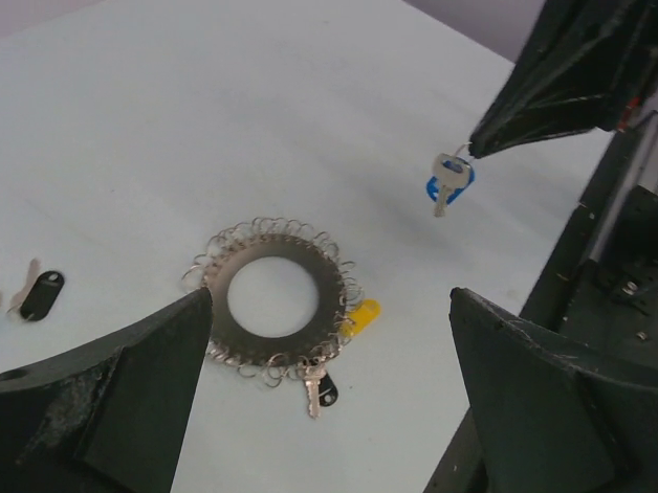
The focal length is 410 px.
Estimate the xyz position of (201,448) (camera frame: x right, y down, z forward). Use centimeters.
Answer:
(-10.0, 15.9, 31.8)

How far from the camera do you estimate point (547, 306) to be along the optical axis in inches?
17.63

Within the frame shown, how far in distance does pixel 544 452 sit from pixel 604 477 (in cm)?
1.6

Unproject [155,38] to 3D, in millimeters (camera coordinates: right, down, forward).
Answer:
(-238, -287, 564)

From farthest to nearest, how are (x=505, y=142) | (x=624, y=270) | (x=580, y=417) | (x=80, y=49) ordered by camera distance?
1. (x=80, y=49)
2. (x=624, y=270)
3. (x=505, y=142)
4. (x=580, y=417)

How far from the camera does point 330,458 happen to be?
1.077ft

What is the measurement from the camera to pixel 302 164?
1.599 feet

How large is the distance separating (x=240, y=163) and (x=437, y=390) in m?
0.321

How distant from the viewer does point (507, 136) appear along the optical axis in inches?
9.52

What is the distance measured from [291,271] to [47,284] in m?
0.219

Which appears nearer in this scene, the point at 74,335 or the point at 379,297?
the point at 74,335

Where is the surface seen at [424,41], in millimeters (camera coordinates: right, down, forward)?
(157, -336, 668)

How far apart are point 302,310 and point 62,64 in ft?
1.431

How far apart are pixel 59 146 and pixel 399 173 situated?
38.7 centimetres

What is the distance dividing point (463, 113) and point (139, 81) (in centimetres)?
43.8

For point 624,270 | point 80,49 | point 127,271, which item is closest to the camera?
point 127,271

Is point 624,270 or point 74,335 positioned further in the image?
point 624,270

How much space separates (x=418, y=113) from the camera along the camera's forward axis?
1.870 feet

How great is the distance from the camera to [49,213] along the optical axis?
40.5 cm

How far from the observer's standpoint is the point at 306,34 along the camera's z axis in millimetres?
625

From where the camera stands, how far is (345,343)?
37.8cm

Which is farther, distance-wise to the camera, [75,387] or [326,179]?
[326,179]

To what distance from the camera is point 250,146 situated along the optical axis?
49.1cm
